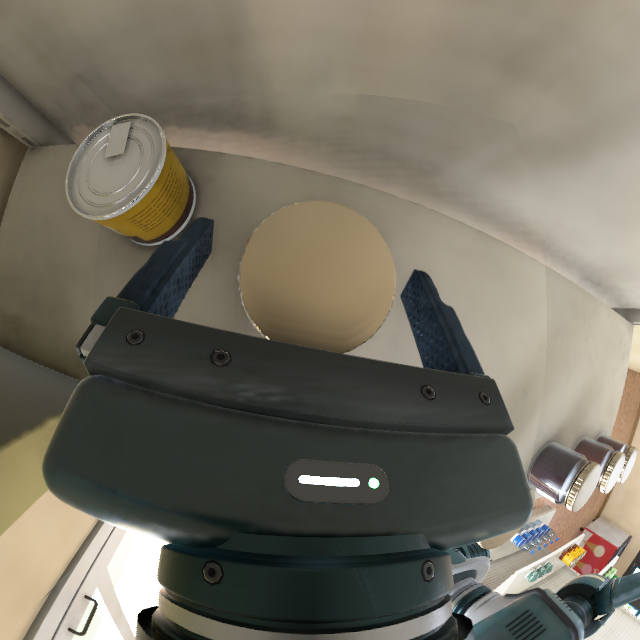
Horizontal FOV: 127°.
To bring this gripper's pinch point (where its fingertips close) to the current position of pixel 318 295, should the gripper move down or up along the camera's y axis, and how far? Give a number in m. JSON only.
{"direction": "down", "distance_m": 0.022}

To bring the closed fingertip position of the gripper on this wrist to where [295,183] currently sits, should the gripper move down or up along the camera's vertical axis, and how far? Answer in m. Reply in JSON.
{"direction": "up", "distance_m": 0.077}

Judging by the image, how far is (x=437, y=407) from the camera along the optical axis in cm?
6.5

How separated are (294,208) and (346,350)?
6.5cm

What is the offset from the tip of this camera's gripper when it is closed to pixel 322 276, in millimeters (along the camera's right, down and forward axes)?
(4, 14, -29)

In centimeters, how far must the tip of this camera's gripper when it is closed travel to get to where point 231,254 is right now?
8.9

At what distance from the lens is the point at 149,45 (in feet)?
0.33

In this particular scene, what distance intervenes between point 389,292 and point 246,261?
6.3 centimetres

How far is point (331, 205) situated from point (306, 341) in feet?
0.20

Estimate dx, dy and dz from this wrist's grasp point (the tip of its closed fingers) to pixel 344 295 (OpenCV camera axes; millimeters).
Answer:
(13, 22, -27)

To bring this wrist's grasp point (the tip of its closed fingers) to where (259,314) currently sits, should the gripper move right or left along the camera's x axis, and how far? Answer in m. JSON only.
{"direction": "left", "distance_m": 0.022}

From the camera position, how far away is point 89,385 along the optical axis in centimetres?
4.3

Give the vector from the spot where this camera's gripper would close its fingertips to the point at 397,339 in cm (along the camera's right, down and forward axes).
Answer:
(6.8, 4.9, 8.5)

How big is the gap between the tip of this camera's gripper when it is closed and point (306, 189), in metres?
0.10

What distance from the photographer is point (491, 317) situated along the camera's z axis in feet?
0.83

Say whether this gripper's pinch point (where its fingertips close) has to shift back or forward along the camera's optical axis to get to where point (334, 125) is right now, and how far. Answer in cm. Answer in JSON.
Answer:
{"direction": "forward", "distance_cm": 3.9}

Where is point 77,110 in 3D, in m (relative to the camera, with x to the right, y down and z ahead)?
(-0.233, -0.201, 0.153)

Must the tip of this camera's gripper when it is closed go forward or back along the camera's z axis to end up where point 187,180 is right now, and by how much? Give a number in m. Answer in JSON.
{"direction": "forward", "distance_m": 0.028}

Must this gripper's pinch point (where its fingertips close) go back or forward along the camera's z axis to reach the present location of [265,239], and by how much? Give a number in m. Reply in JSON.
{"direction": "back", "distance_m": 0.034}

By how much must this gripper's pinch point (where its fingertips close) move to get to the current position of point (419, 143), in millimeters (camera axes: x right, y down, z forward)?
(80, -103, 36)
